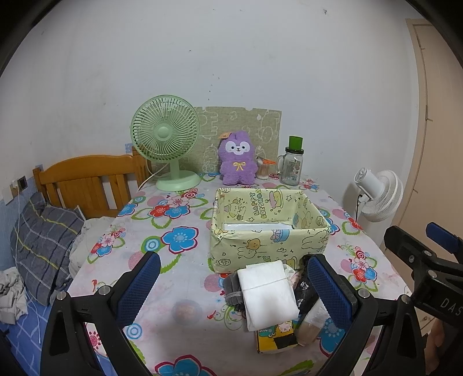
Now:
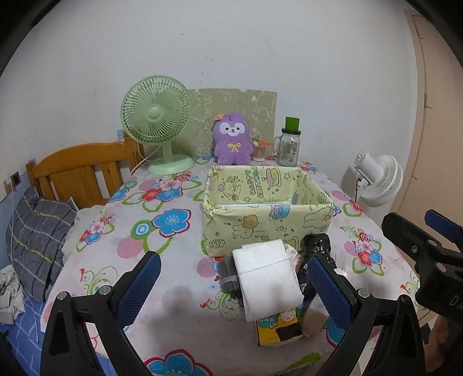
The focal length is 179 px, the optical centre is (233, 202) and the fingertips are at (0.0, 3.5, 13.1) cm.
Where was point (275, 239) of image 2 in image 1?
[275, 259]
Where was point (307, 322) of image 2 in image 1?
[302, 333]
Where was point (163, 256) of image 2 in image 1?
[172, 270]
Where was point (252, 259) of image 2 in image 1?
[255, 277]
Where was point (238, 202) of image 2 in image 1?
[243, 222]
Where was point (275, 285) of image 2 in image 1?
[274, 301]
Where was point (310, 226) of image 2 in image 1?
[308, 248]
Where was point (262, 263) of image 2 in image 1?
[263, 281]
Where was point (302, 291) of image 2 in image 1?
[298, 306]
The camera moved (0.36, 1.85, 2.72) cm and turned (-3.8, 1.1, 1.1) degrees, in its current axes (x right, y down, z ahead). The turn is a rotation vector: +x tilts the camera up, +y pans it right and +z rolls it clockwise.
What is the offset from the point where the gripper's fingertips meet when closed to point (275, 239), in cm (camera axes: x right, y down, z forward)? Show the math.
In image 1: (275, 259)
Lens distortion: small
With the camera's turn undone = (275, 259) rotated by (3.8, -1.1, -1.1) degrees = (272, 245)
Disparity in y = 245 − 239 = 6 px, too small to triangulate
Depth by eye ≈ 26.4 cm
Right of the camera ≈ 6.4 cm
Down from the camera ≈ 5.7 cm
Offset = (right, down, depth) − fingertips = (6.4, 5.7, 26.4) − (0.0, 3.5, 13.1) = (6.4, 2.2, 13.3) cm
Between the fingers? no
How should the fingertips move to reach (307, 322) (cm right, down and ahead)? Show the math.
In image 1: (302, 333)
Lens distortion: too large to triangulate
Depth by eye ≈ 16.6 cm
Right of the camera ≈ 9.0 cm
Down from the camera ≈ 14.5 cm
Offset = (right, down, depth) − fingertips = (9.0, 14.5, 16.6) − (0.0, 3.5, 13.1) = (9.0, 11.0, 3.5) cm
Between the fingers? no
